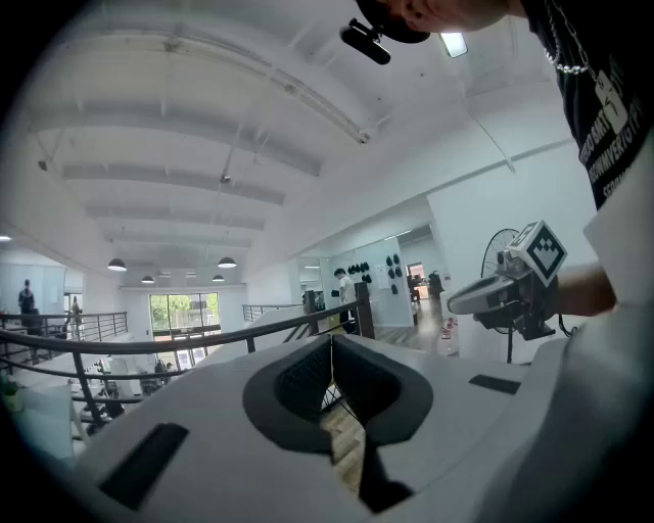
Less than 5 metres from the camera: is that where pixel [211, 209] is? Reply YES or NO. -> YES
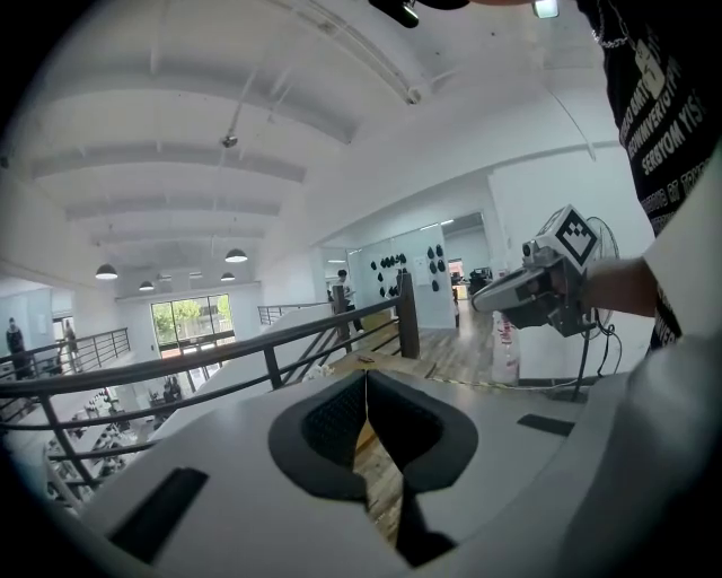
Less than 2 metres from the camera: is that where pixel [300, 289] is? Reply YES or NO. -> NO
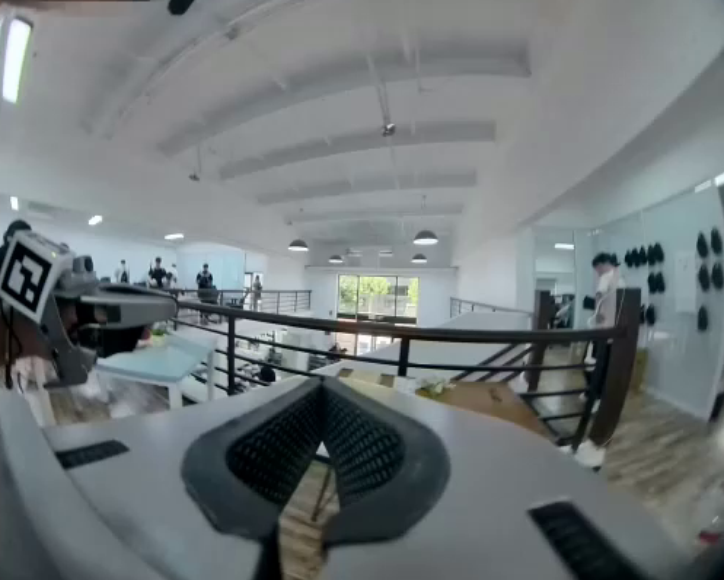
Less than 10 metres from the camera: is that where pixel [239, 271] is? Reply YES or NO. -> YES
